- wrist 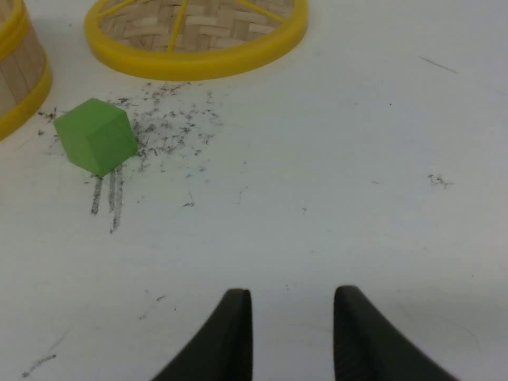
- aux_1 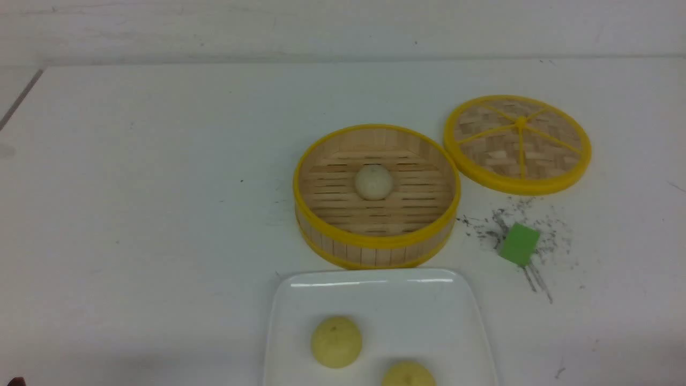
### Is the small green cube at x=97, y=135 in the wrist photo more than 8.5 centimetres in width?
no

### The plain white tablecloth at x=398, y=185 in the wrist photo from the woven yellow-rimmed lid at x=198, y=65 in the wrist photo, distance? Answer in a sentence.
distance from the plain white tablecloth at x=398, y=185 in the wrist photo to the woven yellow-rimmed lid at x=198, y=65 in the wrist photo is roughly 19.9 centimetres

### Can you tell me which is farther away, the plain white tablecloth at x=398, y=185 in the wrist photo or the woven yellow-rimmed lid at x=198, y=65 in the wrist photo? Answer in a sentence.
Looking at the plain white tablecloth at x=398, y=185 in the wrist photo and the woven yellow-rimmed lid at x=198, y=65 in the wrist photo, the one further back is the woven yellow-rimmed lid.

